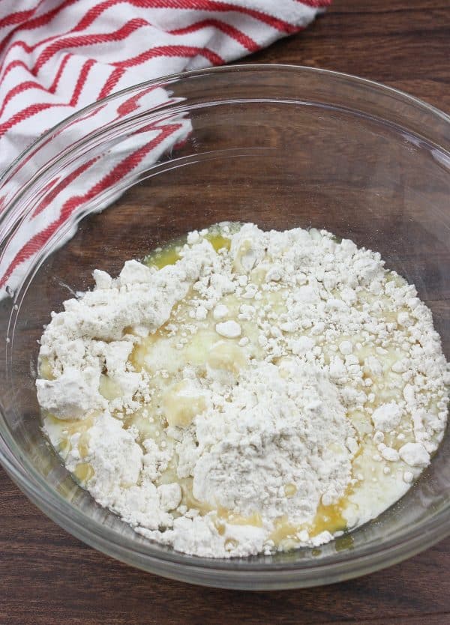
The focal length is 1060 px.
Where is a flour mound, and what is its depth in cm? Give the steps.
Pixel: (274, 444)
Edges: (211, 502), (336, 388)
Size in the image = √((336 - 211)² + (502 - 388)²) = 169 px
Actual size ≈ 8.0 cm
Distance from the camera = focal length · actual size / size in the image = 1060 · 8.0 / 169 = 50.2 cm
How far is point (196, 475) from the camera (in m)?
0.506
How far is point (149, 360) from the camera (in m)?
0.553
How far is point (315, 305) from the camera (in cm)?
56.2
